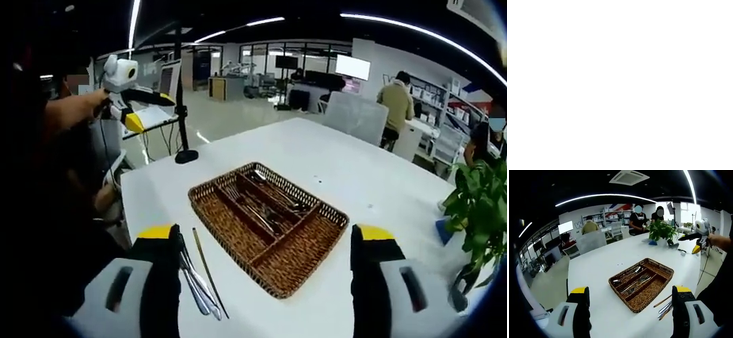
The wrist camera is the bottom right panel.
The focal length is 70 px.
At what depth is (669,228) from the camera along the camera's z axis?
2.143ft

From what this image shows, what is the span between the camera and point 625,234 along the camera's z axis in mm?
3003

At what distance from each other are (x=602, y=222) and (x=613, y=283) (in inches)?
207.29

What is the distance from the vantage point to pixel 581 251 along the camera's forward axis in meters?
0.929

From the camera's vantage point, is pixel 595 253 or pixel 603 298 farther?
pixel 595 253

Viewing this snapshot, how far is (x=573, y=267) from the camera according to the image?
62.7 cm

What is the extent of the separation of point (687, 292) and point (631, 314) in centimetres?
29.5

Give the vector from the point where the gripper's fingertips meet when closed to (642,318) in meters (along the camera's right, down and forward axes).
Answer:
(0.066, 0.219, 0.111)

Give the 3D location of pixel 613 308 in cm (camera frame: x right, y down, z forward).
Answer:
(-6.9, 25.2, 29.3)

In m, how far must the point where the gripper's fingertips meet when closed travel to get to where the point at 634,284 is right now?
0.316

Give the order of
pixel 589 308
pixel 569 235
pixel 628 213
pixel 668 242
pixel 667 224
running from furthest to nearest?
1. pixel 628 213
2. pixel 569 235
3. pixel 668 242
4. pixel 667 224
5. pixel 589 308

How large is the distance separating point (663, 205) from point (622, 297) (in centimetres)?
623.4

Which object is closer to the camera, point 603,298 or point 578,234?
point 603,298

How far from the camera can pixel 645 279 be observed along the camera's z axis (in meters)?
0.441

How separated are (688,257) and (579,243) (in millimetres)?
1390

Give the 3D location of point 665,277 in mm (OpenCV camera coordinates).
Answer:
(214, 124, 381)

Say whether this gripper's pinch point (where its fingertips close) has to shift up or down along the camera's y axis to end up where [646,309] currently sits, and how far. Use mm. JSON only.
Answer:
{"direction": "down", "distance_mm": 195}

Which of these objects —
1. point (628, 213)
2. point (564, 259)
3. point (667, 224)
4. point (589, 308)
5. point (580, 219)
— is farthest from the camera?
point (628, 213)

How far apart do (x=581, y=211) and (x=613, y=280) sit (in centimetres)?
536.8

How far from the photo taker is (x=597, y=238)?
1055mm

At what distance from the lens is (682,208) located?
3.171m

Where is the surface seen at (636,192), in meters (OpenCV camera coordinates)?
(0.521, -4.080, 3.426)

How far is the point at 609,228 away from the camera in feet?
9.210

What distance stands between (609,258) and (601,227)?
487.4 cm

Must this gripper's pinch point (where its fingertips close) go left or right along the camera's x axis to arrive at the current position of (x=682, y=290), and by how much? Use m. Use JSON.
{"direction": "right", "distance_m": 0.077}

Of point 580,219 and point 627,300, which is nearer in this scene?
point 627,300

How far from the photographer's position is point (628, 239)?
4.056 feet
